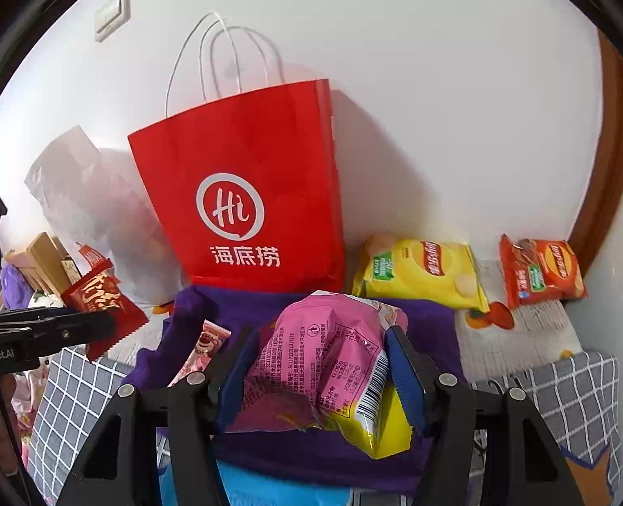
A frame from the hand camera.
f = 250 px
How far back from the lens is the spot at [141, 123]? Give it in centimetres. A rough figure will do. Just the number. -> 29
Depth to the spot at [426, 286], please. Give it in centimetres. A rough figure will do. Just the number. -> 29
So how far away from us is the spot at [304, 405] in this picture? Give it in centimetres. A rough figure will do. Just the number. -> 9
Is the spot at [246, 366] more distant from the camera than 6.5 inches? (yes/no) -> no
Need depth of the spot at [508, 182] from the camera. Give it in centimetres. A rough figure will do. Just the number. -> 28
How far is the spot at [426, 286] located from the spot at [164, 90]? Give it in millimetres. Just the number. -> 451
